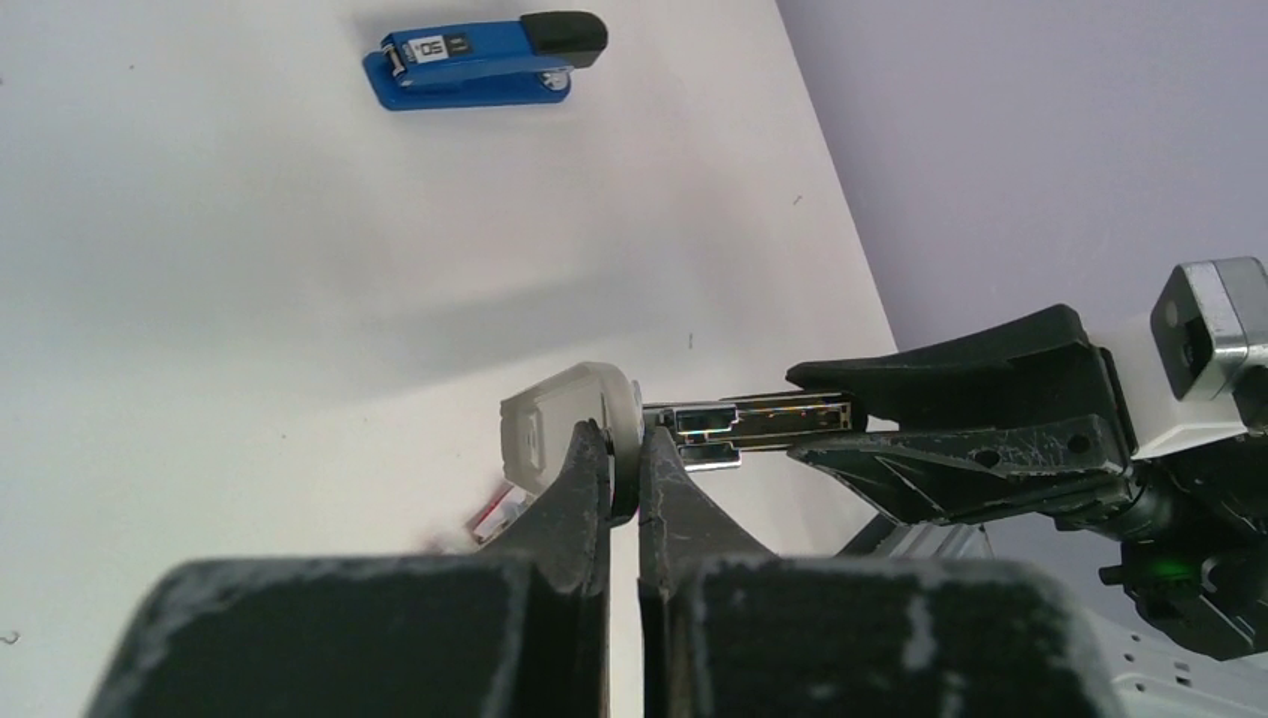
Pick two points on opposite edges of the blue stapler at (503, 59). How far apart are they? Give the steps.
Physical size ≈ 14.4 cm
Endpoints: (365, 67), (598, 54)
Size in pixels = √((598 - 365)² + (67 - 54)²) = 233 px
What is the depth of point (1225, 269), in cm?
23.3
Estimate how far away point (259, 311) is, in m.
0.292
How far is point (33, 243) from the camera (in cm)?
24.3
